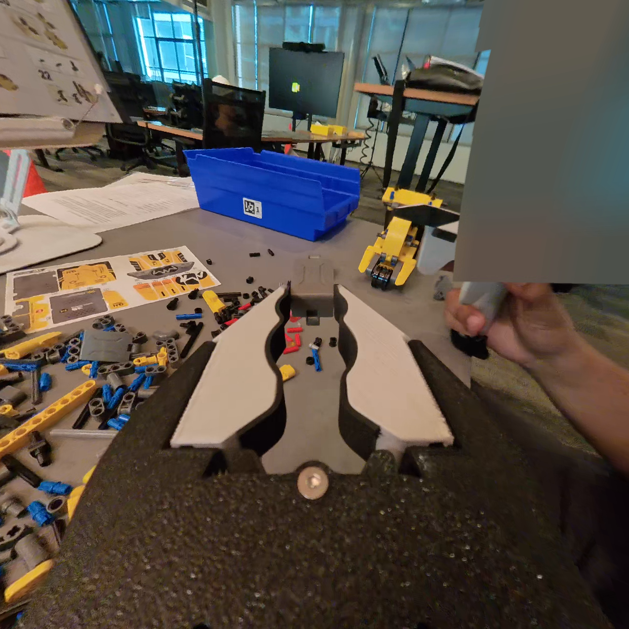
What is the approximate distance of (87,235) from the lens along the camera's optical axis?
1.263 ft

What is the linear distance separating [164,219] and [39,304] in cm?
27.0

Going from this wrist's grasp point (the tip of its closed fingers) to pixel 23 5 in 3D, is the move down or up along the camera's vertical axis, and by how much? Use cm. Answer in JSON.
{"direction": "up", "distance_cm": 30.8}

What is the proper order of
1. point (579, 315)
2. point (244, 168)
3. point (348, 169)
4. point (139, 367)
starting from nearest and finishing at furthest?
point (139, 367) → point (244, 168) → point (348, 169) → point (579, 315)

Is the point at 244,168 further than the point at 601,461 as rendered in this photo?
Yes

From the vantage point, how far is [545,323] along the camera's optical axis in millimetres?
218

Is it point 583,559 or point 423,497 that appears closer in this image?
point 423,497

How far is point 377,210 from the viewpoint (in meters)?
3.554

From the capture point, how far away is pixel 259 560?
0.138 ft

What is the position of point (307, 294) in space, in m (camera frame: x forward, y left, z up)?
(0.141, 0.004, 0.011)

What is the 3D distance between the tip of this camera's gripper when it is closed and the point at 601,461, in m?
0.378

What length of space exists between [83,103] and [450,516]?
0.510 metres

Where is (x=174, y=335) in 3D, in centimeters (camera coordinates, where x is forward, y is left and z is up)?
(24.5, 13.0, -2.0)

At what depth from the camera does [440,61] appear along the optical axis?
124.2 cm

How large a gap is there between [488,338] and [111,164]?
5099mm

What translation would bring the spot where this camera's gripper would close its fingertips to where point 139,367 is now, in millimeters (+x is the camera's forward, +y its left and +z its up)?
(58, 140, -57)

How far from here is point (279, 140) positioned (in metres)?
2.612

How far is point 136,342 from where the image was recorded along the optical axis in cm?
23.4

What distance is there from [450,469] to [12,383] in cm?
28.4

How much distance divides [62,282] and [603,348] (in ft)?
8.086

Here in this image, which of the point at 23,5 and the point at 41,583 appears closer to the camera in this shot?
the point at 41,583

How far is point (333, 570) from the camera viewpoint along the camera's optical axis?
41 millimetres

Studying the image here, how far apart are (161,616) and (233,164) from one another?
0.527m

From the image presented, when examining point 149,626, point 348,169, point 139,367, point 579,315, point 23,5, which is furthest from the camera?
point 579,315

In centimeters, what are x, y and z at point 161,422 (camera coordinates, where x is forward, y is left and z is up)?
(6.7, 3.9, -2.7)

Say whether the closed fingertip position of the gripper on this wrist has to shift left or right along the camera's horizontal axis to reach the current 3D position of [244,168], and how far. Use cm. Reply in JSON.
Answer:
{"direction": "left", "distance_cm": 11.9}

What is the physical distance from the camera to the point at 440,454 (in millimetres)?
61
